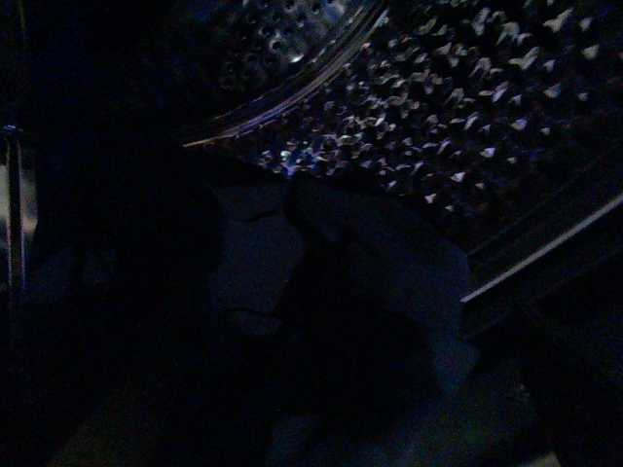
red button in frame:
0
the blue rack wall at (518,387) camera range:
no blue rack wall visible
